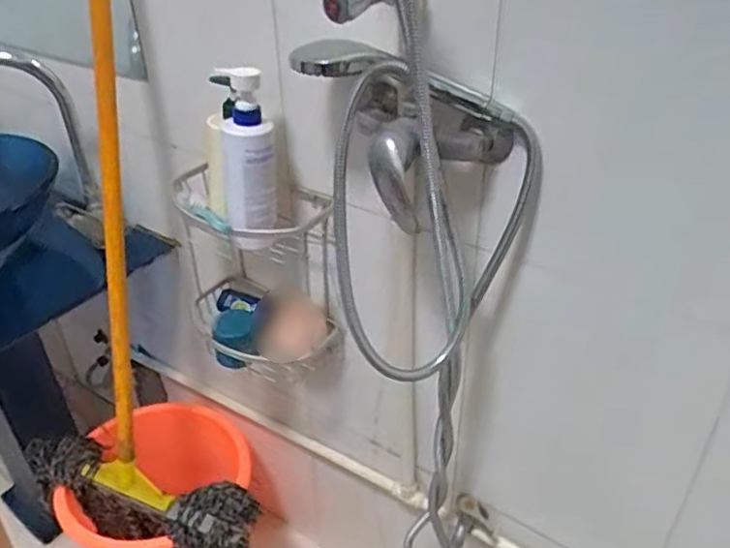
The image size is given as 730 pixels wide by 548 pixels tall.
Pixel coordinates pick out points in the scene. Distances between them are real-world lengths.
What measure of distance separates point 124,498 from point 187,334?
305mm

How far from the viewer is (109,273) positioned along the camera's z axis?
950 mm

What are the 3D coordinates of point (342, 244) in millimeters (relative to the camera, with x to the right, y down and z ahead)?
(-24, -32, 695)

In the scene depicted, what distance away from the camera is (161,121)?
98.2 cm

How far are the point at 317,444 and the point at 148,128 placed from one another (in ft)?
2.01

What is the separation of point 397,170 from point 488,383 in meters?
0.38

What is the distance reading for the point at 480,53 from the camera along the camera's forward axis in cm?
59.9

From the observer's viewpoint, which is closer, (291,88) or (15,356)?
(291,88)

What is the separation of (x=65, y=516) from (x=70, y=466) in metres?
0.09

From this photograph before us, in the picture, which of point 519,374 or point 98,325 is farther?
point 98,325

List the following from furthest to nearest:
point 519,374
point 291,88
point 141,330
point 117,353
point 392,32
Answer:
point 141,330
point 117,353
point 519,374
point 291,88
point 392,32

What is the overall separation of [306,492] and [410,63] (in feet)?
3.20

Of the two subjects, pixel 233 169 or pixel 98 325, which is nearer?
pixel 233 169

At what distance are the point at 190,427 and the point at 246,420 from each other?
113 mm

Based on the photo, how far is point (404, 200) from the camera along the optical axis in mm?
627

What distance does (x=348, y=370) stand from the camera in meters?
1.00

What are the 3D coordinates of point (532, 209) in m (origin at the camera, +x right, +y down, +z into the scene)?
(0.171, -0.066, 0.662)

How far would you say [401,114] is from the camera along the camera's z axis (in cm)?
65.1

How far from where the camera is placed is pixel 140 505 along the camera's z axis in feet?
3.60

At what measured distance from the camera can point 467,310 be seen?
0.72m

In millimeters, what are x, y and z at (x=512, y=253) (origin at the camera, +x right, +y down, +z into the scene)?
(167, -23, 728)

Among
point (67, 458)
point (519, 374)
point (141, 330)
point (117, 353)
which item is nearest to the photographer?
point (519, 374)

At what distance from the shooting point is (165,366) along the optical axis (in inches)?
54.54
